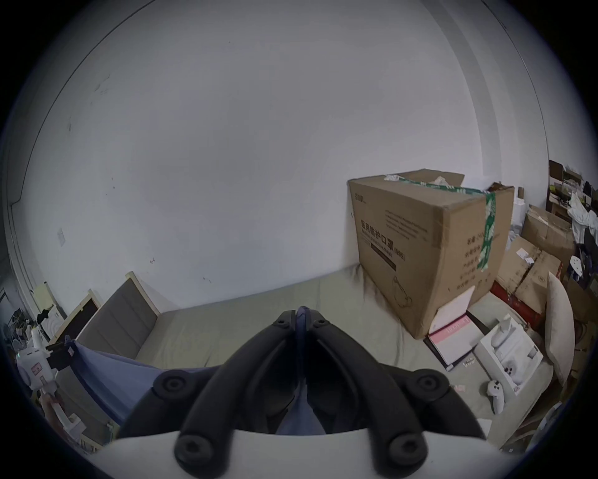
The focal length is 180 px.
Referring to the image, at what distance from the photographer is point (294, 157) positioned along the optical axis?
0.789 meters

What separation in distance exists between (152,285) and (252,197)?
0.957 metres

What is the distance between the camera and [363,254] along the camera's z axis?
0.956m

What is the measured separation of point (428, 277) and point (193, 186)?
1041 mm

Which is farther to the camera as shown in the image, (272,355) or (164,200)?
(164,200)

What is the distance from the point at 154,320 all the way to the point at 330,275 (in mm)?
1295

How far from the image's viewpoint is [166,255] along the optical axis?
87.8 cm

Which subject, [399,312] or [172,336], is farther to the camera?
[172,336]

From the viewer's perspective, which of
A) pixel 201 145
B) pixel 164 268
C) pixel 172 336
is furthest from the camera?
pixel 164 268

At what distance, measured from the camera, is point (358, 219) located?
892 mm

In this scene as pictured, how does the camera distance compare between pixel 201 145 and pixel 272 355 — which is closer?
pixel 272 355

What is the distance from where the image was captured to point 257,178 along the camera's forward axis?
0.805m

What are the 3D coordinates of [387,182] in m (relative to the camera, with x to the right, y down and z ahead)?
(0.374, -0.242, 0.664)

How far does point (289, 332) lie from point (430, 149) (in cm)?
126.8

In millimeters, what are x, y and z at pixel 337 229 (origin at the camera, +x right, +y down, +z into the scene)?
(213, -54, 960)

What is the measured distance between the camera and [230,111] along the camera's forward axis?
65.5cm

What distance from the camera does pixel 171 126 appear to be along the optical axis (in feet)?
2.045

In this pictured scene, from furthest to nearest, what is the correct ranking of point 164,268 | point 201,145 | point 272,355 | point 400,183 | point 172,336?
1. point 164,268
2. point 172,336
3. point 201,145
4. point 400,183
5. point 272,355

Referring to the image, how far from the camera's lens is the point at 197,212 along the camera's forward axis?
822mm

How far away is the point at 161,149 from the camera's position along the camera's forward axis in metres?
0.659

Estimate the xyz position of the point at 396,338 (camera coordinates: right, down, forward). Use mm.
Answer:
(367, 369, 534)

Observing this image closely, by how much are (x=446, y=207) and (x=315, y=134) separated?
0.670m

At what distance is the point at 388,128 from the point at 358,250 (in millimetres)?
727
